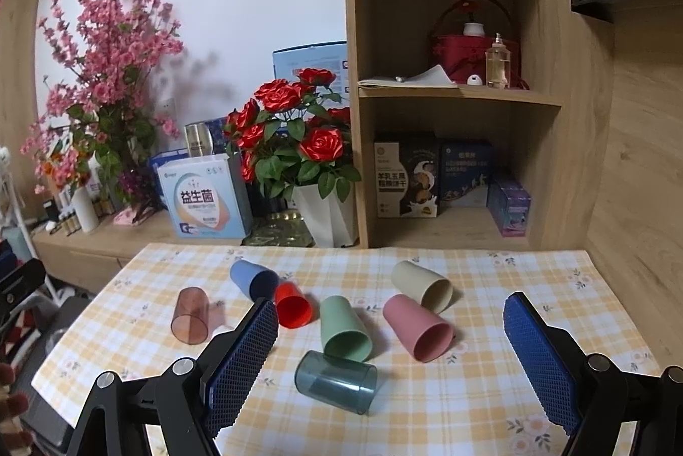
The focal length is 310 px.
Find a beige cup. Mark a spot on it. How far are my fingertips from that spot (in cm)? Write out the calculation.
Where the fingertips would meet: pixel (390, 306), depth ~ 12.9 cm
Beige cup: pixel (422, 284), depth ~ 49.3 cm
Ahead = object depth - fingertip depth = 49.3 - 12.9 = 36.4 cm
Right of the fingertips ~ 5.4 cm
Down from the fingertips ~ 6.7 cm
Distance = sqrt(ahead**2 + right**2 + down**2) = sqrt(36.4**2 + 5.4**2 + 6.7**2) = 37.4 cm
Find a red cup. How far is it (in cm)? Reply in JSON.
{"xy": [293, 309], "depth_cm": 50.5}
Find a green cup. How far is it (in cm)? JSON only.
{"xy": [341, 322], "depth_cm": 41.8}
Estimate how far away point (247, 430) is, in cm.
31.2
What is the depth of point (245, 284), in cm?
50.9
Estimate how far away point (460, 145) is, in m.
0.86
